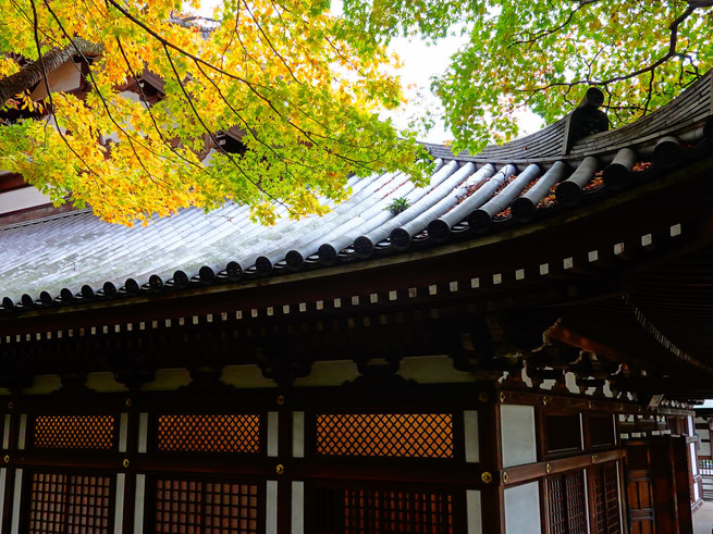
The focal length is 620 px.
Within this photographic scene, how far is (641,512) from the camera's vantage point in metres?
11.9

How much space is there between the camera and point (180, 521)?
6740 millimetres

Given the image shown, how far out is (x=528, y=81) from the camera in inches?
352

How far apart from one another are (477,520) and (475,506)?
0.38 feet

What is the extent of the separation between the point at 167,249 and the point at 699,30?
7443 millimetres

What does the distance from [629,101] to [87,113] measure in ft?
26.8

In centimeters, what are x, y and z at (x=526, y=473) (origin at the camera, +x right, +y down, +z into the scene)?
(160, 196, 587)

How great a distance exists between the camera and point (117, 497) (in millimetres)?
7098

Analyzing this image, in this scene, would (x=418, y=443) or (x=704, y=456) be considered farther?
(x=704, y=456)

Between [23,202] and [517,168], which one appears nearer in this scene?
[517,168]

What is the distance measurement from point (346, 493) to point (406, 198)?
3.13 metres

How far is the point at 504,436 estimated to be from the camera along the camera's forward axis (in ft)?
18.2

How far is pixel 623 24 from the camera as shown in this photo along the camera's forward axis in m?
8.56

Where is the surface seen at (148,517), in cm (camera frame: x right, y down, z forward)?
(-237, 285, 684)

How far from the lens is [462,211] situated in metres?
4.79

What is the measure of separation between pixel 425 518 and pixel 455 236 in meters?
2.91

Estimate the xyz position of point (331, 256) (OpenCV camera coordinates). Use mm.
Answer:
(-185, -77, 4469)

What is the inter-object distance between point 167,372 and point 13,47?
421 centimetres

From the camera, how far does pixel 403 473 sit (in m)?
5.60

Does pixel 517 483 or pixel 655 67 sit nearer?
pixel 517 483

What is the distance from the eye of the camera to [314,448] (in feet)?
20.1

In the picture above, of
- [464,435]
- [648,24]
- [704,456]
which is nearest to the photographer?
[464,435]

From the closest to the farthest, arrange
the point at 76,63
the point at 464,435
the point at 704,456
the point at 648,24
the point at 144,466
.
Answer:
the point at 464,435 < the point at 144,466 < the point at 648,24 < the point at 76,63 < the point at 704,456
